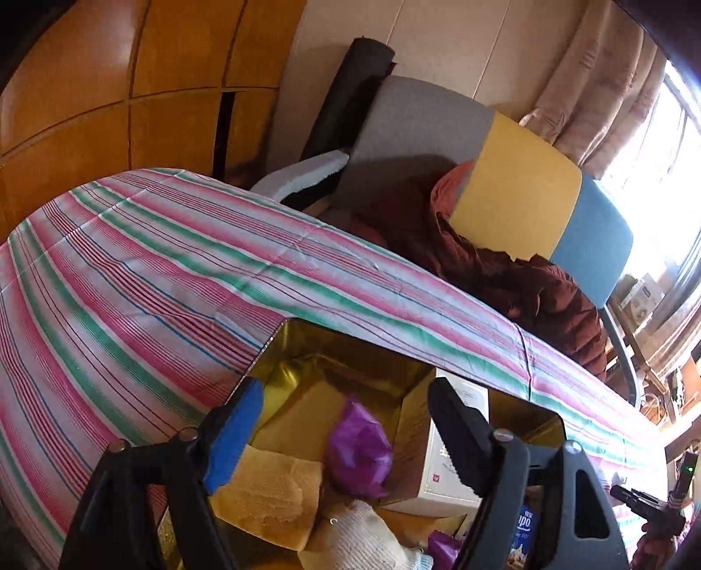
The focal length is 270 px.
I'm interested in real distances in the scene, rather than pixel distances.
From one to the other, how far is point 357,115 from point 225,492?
99.3 cm

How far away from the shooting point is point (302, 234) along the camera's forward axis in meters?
0.36

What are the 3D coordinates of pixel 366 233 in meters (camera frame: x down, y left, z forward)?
(-0.174, -0.051, 0.635)

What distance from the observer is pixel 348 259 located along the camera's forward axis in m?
0.34

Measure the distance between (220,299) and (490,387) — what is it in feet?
0.84

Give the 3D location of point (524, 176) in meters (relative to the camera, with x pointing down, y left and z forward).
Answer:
(-0.402, -0.557, 0.628)

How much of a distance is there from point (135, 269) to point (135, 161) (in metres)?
0.57

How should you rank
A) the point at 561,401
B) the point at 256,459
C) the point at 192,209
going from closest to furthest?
the point at 256,459 → the point at 561,401 → the point at 192,209

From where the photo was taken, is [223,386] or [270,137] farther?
[270,137]

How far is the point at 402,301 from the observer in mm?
310

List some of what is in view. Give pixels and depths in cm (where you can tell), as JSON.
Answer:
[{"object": "gold box", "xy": [307, 338], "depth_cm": 20.2}, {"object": "blue pack", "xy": [522, 537]}]

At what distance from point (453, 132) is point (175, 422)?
910mm

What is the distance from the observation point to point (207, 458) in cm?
6.3

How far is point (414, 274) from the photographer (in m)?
0.36

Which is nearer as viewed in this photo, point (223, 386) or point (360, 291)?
point (223, 386)

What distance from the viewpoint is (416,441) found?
0.15 meters

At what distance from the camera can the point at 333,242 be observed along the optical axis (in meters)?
0.36

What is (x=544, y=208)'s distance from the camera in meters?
0.64
